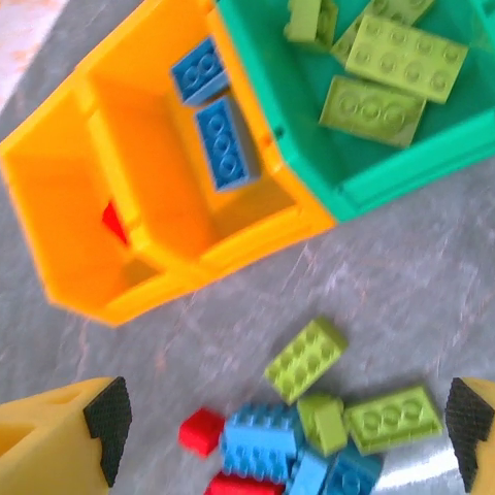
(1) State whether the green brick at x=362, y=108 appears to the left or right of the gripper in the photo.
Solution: right
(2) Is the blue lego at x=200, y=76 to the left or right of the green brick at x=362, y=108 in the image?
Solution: left
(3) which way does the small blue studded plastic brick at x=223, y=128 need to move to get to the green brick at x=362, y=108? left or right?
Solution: right
